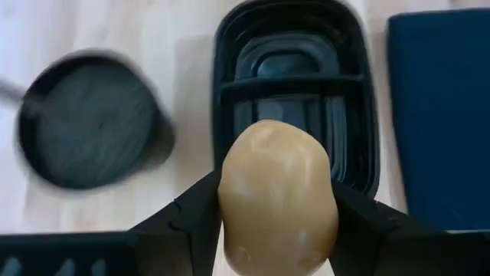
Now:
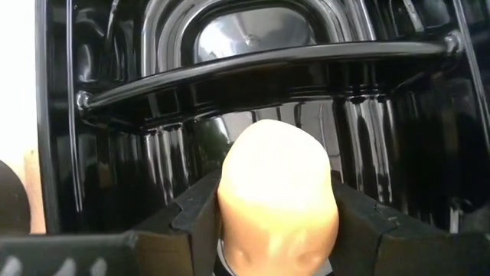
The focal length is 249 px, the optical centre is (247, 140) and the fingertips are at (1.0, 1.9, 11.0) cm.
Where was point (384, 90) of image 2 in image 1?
[343, 92]
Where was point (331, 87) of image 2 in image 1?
[319, 89]
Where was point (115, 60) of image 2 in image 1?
[229, 70]
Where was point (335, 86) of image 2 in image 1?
[321, 88]
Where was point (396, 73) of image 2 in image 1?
[345, 85]
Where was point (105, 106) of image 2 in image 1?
[224, 89]
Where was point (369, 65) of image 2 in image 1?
[336, 81]
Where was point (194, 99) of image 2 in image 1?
[256, 90]
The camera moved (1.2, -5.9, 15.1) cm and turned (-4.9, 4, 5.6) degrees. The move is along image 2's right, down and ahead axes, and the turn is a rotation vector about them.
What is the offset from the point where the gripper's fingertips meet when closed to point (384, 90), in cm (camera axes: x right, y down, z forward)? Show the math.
Match in image 1: (343, 92)
Lens distortion: small
Corrected for the turn = (343, 92) rotated by (4.9, -4, -5.6) degrees = (319, 63)
Disparity in x = 319 − 384 = -65 px
Pixels from centre = 319 − 247 = 72 px
Depth = (focal length × move right − pixels from centre × move ahead) ÷ disparity = (249 × 1.2 − 72 × 15.1) ÷ (-65) = (298.8 − 1087.2) ÷ (-65) = -788.4 ÷ (-65) = 12.1 cm
Right of the camera = (x − centre x) × depth ÷ focal length = (384 − 247) × 12.1 ÷ 249 = 6.7 cm
Down from the camera = (y − centre y) × depth ÷ focal length = (90 − 140) × 12.1 ÷ 249 = -2.4 cm
From the fingertips = (right, down, depth) − fingertips = (6.7, -2.4, 12.1) − (1.0, 1.9, 11.0) = (5.7, -4.3, 1.1) cm
If I closed now, would that point be between the fingertips? no
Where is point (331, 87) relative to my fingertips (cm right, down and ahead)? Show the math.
Match in image 1: (319, 89)
Lens distortion: small
Corrected for the turn = (319, 89) rotated by (4.9, -4, -5.6) degrees = (296, 61)
Disparity in x = 296 − 331 = -35 px
Pixels from centre = 296 − 247 = 49 px
Depth = (focal length × move right − pixels from centre × move ahead) ÷ disparity = (249 × 1.2 − 49 × 15.1) ÷ (-35) = (298.8 − 739.9) ÷ (-35) = -441.1 ÷ (-35) = 12.6 cm
Right of the camera = (x − centre x) × depth ÷ focal length = (331 − 247) × 12.6 ÷ 249 = 4.3 cm
Down from the camera = (y − centre y) × depth ÷ focal length = (87 − 140) × 12.6 ÷ 249 = -2.7 cm
From the fingertips = (right, down, depth) − fingertips = (4.3, -2.7, 12.6) − (1.0, 1.9, 11.0) = (3.3, -4.6, 1.6) cm
If I closed now, would that point be between the fingertips? no
